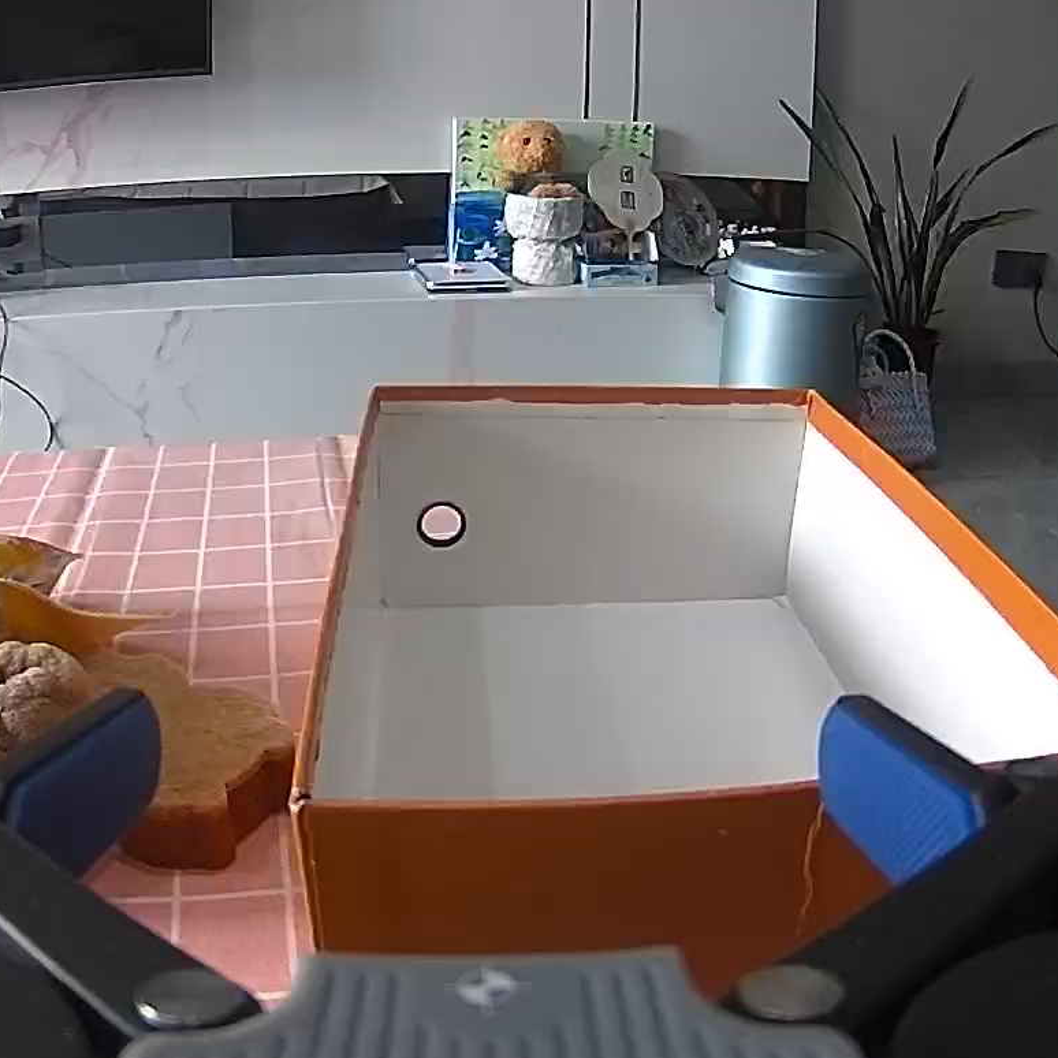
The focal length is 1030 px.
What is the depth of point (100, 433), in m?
1.65
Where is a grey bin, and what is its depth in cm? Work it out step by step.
Location: (794, 304)
Edge pixels: (721, 311), (859, 336)
Span in pixels = √((859 - 721)² + (336 - 311)²) = 140 px
Real span ≈ 23.3 cm
Depth = focal length · real span / span in pixels = 1030 · 23.3 / 140 = 171.4 cm
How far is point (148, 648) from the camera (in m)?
0.46
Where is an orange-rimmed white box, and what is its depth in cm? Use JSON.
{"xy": [596, 625], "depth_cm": 49.1}
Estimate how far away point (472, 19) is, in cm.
176.3
